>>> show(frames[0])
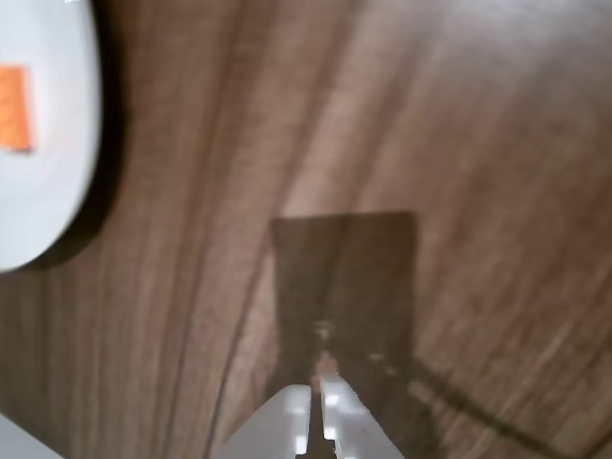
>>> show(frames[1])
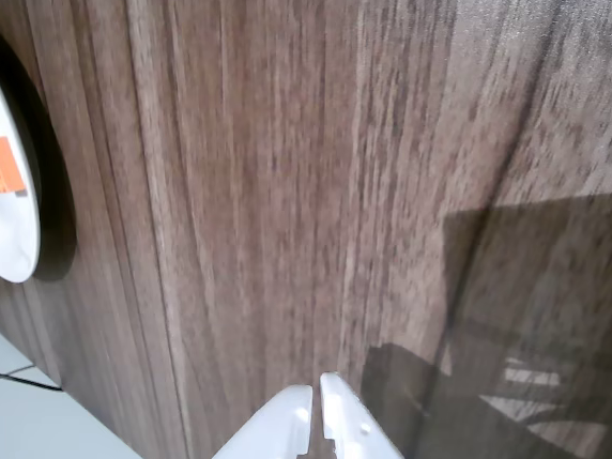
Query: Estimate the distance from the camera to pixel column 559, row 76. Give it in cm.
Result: 9.0 centimetres
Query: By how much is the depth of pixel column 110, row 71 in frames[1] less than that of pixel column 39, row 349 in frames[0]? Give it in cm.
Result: 5.6 centimetres
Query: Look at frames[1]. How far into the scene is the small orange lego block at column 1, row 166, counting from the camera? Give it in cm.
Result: 22.6 centimetres
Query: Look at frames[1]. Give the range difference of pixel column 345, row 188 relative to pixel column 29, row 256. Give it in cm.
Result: -11.2 centimetres
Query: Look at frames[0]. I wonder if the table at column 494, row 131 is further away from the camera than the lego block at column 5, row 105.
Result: no
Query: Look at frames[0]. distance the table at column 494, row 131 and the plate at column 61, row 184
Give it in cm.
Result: 17.0 centimetres
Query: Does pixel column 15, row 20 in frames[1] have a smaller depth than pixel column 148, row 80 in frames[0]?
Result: no
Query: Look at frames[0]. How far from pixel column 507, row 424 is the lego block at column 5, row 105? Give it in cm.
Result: 24.6 centimetres
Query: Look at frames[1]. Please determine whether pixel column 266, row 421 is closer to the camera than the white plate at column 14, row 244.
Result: yes
